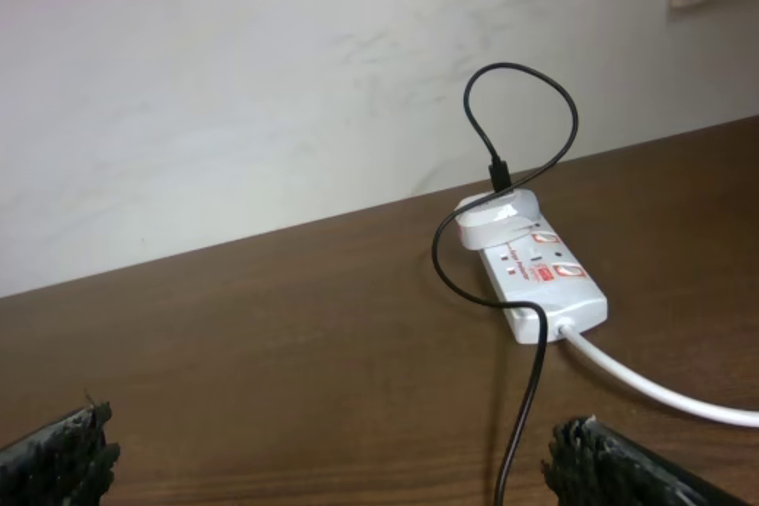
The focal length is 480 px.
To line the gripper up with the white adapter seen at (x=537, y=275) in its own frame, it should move 15.2 centimeters to the right and 8.8 centimeters down.
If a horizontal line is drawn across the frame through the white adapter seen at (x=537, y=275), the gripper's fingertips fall below it.
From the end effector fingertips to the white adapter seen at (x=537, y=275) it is 31.0 centimeters.
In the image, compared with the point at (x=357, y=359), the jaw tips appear lower.
